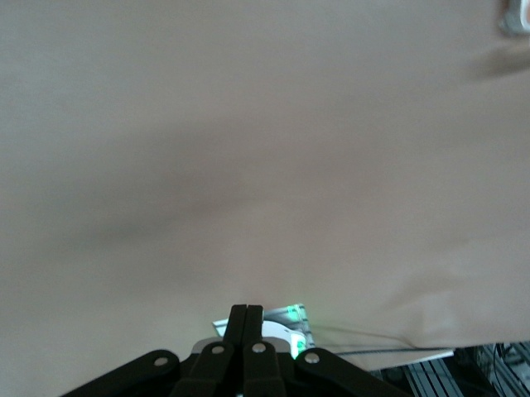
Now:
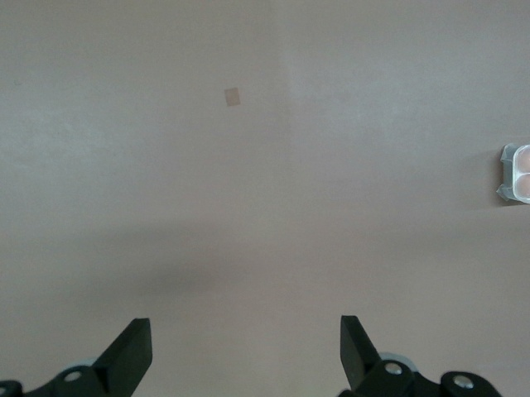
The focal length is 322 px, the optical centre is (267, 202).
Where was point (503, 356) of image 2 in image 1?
[495, 220]
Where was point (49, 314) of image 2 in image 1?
[9, 256]
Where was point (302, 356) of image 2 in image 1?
[281, 254]
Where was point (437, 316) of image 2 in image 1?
[423, 192]
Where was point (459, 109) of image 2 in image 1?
out of view
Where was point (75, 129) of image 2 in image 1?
out of view
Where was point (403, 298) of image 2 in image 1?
[383, 179]
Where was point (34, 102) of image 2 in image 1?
out of view
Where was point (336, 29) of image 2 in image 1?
out of view
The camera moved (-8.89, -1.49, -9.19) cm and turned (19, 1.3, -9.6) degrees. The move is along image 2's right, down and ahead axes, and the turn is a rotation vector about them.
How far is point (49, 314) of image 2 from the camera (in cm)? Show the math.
In image 1: (9, 256)
Lens distortion: small
With the camera's turn undone = (9, 256) rotated by (-19, -1.3, 9.6) degrees = (-45, 326)
Shift in x = -45 - 49 = -94 px
Pixels from centre = -45 - 267 = -312 px
Depth = (focal length × move right - pixels from centre × move ahead) / shift = (322 × (-8.89) - (-312) × (-9.19)) / (-94) = (-2862.58 - 2867.28) / (-94) = -5729.86 / (-94) = 61.0 cm
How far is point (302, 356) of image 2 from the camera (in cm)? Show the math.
In image 1: (281, 254)
Lens distortion: small
With the camera's turn undone = (281, 254) rotated by (-19, -1.3, 9.6) degrees = (255, 375)
Shift in x = 255 - 302 = -47 px
Pixels from centre = 255 - 267 = -12 px
Depth = (focal length × move right - pixels from centre × move ahead) / shift = (322 × (-8.89) - (-12) × (-9.19)) / (-47) = (-2862.58 - 110.28) / (-47) = -2972.86 / (-47) = 63.3 cm
